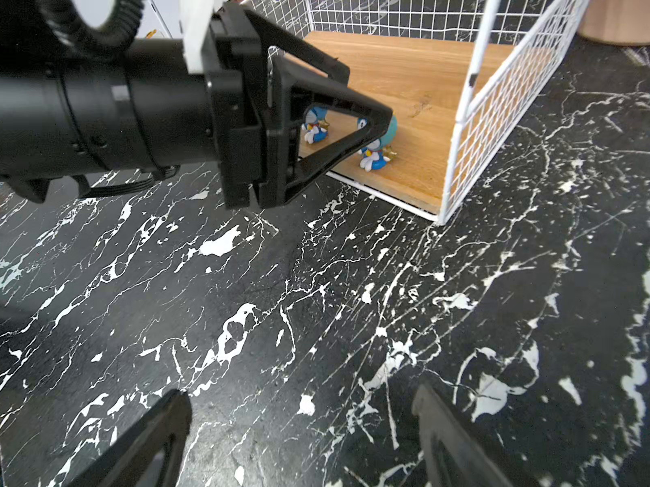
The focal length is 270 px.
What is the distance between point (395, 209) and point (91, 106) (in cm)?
19.2

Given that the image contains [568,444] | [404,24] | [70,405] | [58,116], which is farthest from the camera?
[404,24]

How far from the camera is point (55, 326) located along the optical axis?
235 mm

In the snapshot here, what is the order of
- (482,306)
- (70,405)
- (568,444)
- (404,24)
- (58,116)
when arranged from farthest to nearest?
(404,24) → (70,405) → (482,306) → (568,444) → (58,116)

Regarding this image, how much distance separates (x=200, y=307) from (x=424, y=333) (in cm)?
16.7

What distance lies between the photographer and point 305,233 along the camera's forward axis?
0.748 feet

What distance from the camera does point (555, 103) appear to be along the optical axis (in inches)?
9.48

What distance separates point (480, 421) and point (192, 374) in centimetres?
17.8

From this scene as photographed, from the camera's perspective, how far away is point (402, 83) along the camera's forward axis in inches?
11.14

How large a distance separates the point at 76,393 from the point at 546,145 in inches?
15.90

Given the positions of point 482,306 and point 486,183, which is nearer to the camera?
point 482,306

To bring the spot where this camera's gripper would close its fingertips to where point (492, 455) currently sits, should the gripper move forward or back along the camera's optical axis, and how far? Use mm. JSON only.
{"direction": "back", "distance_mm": 26}

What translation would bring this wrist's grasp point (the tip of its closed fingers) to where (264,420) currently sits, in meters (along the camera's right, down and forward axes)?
(-0.030, 0.049, 0.068)

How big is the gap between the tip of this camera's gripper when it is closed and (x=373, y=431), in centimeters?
7.8

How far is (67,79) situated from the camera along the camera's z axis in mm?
97

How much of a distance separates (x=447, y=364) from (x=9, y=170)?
0.226 meters

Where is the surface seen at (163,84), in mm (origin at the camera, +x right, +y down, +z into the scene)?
(-67, -61, 108)

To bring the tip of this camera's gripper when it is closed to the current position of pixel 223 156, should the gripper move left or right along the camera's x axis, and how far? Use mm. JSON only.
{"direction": "left", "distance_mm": 37}

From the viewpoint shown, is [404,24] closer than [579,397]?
No

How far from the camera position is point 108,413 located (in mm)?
183

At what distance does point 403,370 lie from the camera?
0.532ft

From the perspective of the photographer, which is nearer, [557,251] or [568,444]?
[568,444]

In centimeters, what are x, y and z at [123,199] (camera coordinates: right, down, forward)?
(-24.7, -5.1, 31.5)

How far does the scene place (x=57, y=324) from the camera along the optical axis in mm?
236

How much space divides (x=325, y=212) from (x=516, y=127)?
0.168 meters

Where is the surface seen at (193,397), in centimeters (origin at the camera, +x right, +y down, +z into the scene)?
(-8.9, 9.8, 17.7)

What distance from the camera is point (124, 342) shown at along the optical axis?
0.211m
